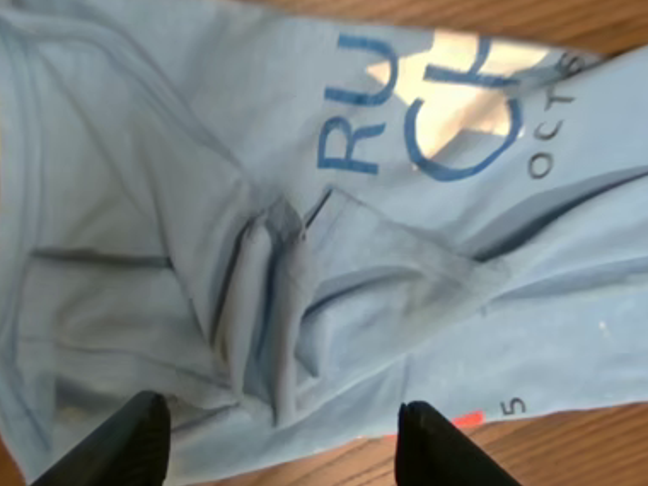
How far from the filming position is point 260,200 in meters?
0.28

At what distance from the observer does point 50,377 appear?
0.28 meters

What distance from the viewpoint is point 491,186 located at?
29.1 centimetres

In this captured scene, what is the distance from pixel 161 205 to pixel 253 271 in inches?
2.23

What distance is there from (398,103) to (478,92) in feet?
0.13

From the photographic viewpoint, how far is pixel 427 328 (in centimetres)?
30.1

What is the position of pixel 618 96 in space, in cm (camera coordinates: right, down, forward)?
(15.0, -7.5, 28.9)

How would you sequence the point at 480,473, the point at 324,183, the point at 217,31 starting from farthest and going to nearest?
the point at 324,183 > the point at 217,31 > the point at 480,473

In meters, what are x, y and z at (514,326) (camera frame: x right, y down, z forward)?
(0.103, 0.045, 0.312)

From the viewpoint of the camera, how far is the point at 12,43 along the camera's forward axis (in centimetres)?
24.1

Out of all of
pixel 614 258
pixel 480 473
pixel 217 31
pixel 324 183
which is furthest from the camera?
pixel 614 258

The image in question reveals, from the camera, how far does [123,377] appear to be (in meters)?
0.29

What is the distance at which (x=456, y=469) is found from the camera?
0.07 meters

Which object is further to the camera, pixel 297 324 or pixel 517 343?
pixel 517 343

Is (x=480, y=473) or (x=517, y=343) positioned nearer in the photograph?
(x=480, y=473)

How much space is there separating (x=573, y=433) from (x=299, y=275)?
0.637ft

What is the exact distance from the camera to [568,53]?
0.921ft

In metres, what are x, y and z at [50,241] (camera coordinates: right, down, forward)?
(-0.135, -0.001, 0.265)

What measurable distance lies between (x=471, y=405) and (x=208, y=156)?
20.0cm

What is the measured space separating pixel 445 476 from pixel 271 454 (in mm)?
253

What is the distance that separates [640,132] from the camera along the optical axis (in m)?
0.29

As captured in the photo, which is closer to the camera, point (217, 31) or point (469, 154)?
point (217, 31)

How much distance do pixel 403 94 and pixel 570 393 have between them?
19.5cm
